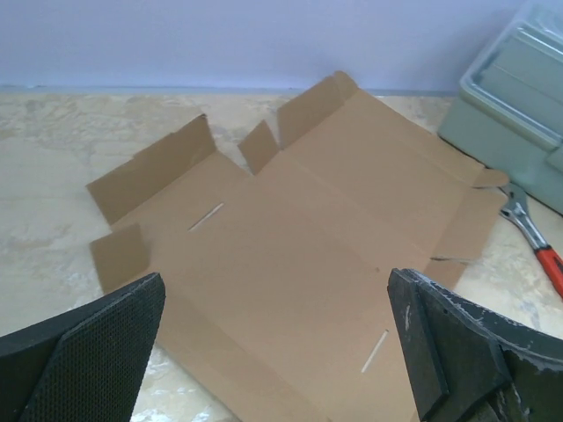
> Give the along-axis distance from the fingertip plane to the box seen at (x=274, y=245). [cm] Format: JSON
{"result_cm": 20.4}
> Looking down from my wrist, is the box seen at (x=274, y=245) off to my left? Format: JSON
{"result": true}
